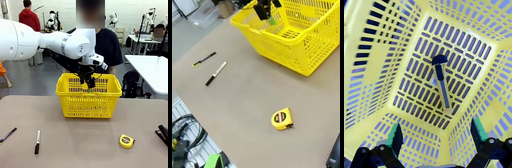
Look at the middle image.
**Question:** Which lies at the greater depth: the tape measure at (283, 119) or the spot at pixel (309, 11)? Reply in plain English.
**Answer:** Seen from the camera, of the tape measure at (283, 119) and the spot at pixel (309, 11) the further one is the spot at pixel (309, 11).

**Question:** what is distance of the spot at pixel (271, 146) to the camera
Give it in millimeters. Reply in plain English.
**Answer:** Relative to the camera, the spot at pixel (271, 146) sits at a depth of 640 mm.

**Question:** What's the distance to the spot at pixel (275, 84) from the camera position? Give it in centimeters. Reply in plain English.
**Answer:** In camera coordinates, the spot at pixel (275, 84) has a depth of 79.2 cm.

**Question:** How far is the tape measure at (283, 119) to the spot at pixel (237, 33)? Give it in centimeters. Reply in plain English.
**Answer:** The vector from the tape measure at (283, 119) to the spot at pixel (237, 33) has a length of 61.9 cm.

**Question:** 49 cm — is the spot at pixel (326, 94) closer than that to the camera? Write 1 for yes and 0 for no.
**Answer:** 0

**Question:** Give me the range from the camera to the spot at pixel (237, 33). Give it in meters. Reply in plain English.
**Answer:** The distance between the lens and the spot at pixel (237, 33) is 1.137 m.

